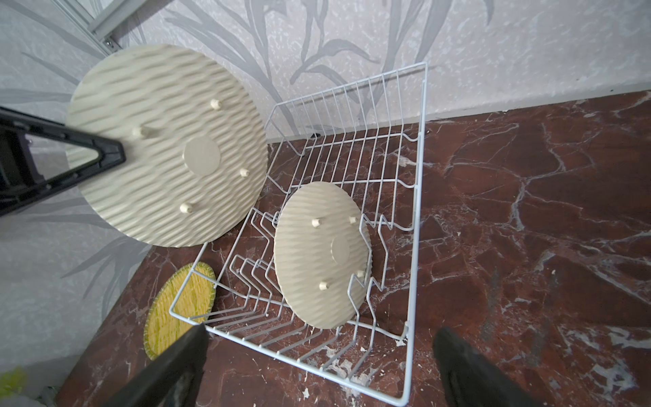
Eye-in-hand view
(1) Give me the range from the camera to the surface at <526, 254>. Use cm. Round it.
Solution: 29 cm
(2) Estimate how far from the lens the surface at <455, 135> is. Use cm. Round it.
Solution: 43 cm
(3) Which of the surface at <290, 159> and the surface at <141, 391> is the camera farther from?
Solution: the surface at <290, 159>
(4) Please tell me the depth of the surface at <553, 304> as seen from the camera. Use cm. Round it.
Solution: 26 cm
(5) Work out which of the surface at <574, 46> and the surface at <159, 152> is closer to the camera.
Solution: the surface at <159, 152>
